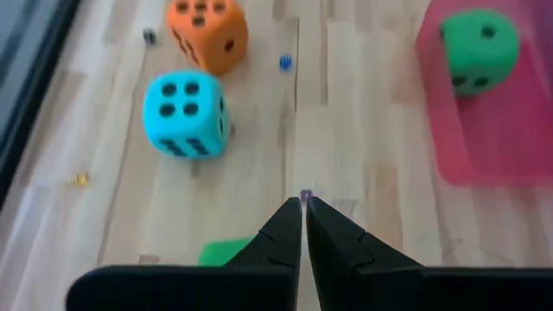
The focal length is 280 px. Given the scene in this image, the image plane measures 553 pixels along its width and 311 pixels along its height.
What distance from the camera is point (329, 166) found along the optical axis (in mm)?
357

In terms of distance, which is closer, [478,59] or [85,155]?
[478,59]

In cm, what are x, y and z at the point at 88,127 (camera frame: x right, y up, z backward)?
(-26.0, 4.2, -38.0)

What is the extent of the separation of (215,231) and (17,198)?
256mm

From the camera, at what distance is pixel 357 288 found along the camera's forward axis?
57 millimetres

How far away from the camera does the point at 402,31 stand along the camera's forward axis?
1.407 ft

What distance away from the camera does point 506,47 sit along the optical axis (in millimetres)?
316

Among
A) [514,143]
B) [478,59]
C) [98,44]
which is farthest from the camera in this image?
[98,44]

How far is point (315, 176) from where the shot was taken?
13.91 inches

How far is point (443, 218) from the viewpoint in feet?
1.096

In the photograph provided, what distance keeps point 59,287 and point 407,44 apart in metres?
0.556

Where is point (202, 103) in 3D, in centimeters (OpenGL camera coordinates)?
(-8.2, 5.9, -30.0)

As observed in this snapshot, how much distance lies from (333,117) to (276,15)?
198 millimetres

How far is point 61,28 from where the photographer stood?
0.422 m

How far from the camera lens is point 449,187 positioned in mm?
346

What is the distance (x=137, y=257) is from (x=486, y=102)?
0.494 m

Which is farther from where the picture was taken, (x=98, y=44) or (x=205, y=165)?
(x=98, y=44)
